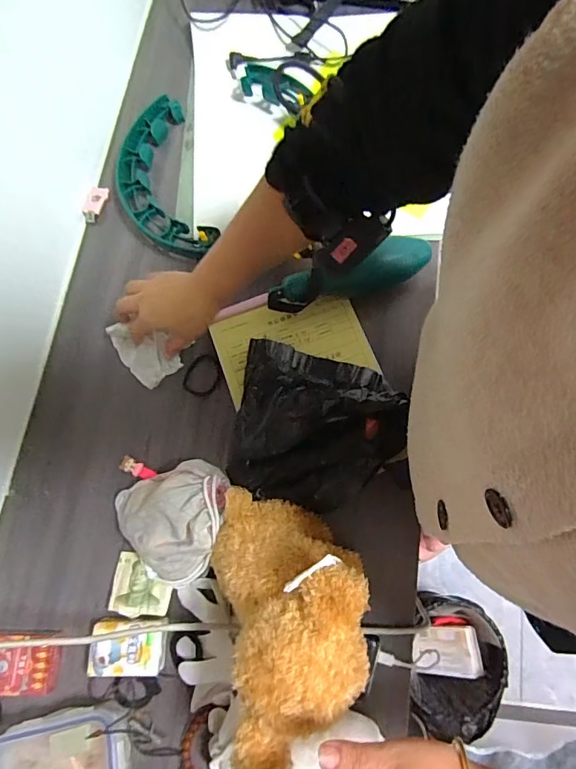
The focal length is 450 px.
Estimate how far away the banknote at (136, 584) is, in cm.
51.8
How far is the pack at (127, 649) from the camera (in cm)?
49.7
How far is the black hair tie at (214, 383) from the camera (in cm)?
58.2
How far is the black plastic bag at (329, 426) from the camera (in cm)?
53.9
